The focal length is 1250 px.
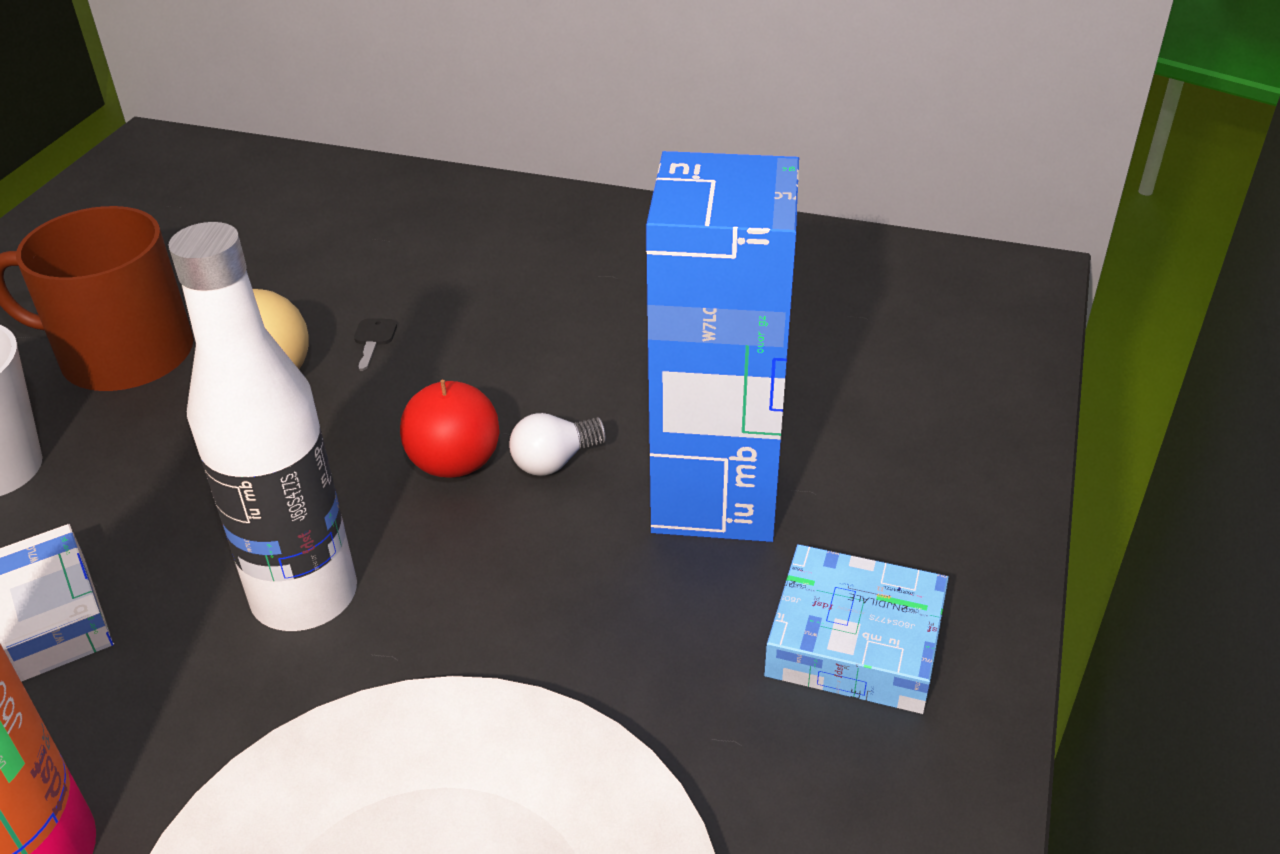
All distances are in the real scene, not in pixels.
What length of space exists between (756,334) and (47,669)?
414 millimetres

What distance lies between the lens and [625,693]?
649 millimetres

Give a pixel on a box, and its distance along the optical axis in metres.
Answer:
[857, 628], 0.644 metres

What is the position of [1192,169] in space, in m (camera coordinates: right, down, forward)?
(1.201, -0.560, 2.724)

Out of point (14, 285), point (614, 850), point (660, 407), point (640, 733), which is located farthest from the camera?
point (14, 285)

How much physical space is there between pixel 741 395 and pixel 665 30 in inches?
15.83

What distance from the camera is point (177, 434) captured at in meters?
0.812

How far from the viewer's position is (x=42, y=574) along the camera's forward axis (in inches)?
26.86

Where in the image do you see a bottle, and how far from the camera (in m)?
(260, 442), 0.598 m

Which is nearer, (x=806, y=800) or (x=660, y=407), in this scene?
(x=806, y=800)

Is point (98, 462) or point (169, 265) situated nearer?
point (98, 462)

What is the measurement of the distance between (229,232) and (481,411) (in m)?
0.224

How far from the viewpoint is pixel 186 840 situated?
0.571m

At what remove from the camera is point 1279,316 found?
741 mm

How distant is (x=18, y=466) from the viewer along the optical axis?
30.22 inches

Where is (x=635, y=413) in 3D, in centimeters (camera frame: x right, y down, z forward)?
(-0.3, -0.9, 82.0)

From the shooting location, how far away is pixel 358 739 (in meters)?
0.615

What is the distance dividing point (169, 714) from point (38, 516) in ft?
0.624

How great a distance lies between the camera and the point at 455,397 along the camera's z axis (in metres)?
0.749
